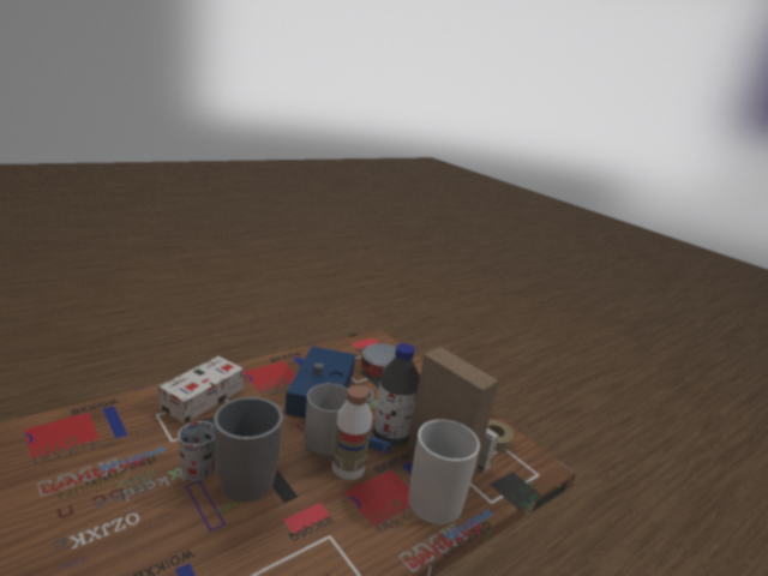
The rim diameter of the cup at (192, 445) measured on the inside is 5 centimetres.
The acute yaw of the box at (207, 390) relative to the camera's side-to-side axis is 59°.
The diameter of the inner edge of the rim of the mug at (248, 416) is 8 centimetres.
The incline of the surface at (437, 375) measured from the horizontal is 90°.
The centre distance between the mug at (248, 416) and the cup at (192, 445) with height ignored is 8 centimetres.
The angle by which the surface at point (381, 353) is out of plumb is 90°.
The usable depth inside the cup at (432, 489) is 11 centimetres.
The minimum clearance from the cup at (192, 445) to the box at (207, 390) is 8 centimetres.
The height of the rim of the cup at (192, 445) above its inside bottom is 6 centimetres.
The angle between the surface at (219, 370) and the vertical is 90°.
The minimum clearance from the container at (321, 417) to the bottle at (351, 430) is 1 centimetre.
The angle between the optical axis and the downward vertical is 66°.
